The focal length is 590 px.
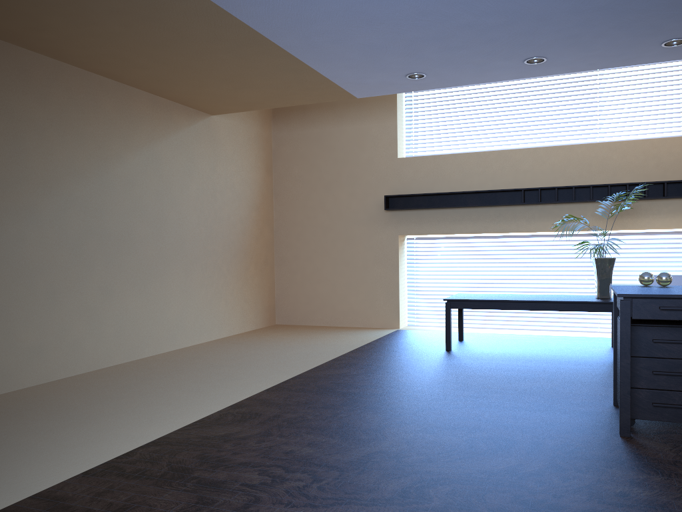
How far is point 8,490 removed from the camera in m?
2.98

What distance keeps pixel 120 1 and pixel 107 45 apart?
101 cm

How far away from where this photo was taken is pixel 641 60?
5.87 metres

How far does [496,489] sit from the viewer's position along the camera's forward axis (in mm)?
2903

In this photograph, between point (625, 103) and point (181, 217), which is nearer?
point (181, 217)

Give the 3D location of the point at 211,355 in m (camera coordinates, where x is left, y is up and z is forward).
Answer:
(1.49, -0.96, 6.78)

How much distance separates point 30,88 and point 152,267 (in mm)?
2300

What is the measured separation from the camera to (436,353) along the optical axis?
672 centimetres

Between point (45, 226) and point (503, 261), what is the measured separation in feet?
19.6

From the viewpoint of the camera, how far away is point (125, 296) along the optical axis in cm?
644

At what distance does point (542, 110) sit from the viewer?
8290mm

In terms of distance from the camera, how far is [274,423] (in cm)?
406

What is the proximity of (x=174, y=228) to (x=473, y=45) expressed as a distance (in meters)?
4.03

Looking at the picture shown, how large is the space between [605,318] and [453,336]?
212 cm

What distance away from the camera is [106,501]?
9.29 feet

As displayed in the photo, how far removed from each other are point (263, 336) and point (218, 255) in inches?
50.4

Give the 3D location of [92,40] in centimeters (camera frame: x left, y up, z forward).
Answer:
(214, 199, 509)

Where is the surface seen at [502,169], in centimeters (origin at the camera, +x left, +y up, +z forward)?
(-224, 142, 818)

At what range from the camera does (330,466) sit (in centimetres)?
324

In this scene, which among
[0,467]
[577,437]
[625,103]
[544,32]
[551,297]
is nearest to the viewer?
[0,467]

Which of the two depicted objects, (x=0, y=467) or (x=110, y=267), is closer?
(x=0, y=467)

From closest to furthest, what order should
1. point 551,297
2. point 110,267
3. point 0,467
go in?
point 0,467
point 110,267
point 551,297

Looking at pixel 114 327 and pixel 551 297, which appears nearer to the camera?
pixel 114 327
